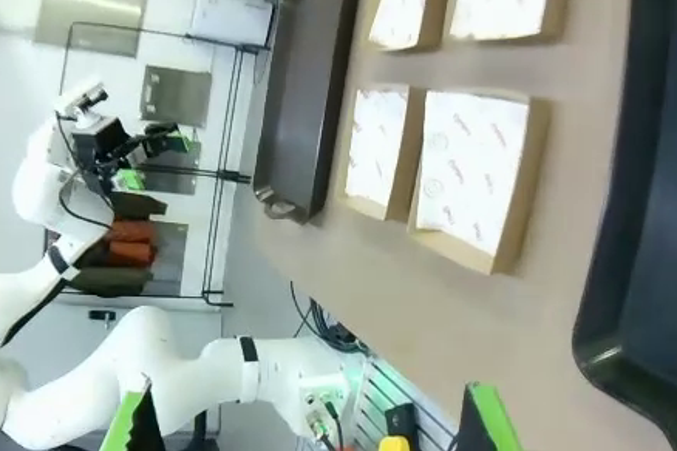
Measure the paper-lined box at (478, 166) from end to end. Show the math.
Physical size ≈ 15.1 cm
Edges: (465, 267), (489, 92)
Apparent size = sqrt((489 - 465)^2 + (267 - 92)^2) = 177 px
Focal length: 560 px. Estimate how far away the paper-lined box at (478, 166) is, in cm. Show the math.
Depth = focal length * physical size / apparent size = 560 * 15.1 / 177 = 47.8 cm
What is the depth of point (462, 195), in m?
0.497
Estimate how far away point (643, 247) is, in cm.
30.9
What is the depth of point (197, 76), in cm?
391.5
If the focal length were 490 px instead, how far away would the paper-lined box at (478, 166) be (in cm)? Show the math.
Depth = focal length * physical size / apparent size = 490 * 15.1 / 177 = 41.8 cm
